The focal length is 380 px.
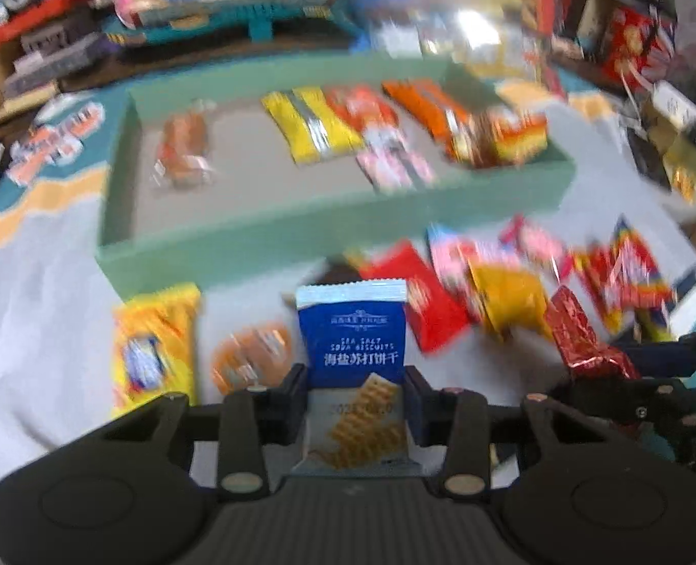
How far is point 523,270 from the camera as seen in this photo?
0.834 feet

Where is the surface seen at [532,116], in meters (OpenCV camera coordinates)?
(0.172, -0.155, 0.300)

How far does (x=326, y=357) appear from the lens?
0.16 m

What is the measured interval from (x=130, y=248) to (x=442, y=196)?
20.5 cm

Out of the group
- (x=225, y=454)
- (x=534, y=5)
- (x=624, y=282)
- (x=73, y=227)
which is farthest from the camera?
(x=534, y=5)

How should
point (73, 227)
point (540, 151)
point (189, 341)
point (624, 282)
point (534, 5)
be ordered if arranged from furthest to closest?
point (534, 5), point (540, 151), point (73, 227), point (624, 282), point (189, 341)

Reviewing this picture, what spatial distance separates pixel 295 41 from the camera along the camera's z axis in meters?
0.52

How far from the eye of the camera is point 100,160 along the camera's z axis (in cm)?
32.7

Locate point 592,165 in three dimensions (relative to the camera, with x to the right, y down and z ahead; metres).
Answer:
(0.307, -0.148, 0.391)

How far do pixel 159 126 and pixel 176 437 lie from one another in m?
0.38

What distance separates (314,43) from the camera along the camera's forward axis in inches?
20.14

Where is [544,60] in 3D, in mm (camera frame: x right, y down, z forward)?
(333, -378, 503)

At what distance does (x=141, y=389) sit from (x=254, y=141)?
25.8 centimetres

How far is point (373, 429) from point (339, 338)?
41mm

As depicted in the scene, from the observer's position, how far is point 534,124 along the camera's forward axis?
29.5 centimetres

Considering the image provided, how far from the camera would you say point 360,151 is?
34.4 centimetres

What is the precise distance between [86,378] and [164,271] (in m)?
0.09

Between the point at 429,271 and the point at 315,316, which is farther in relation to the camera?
the point at 429,271

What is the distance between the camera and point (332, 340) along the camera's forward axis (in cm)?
16.0

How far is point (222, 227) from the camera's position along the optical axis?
0.21m

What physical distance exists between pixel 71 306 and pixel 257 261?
14.8 centimetres

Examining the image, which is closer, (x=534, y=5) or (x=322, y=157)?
(x=322, y=157)
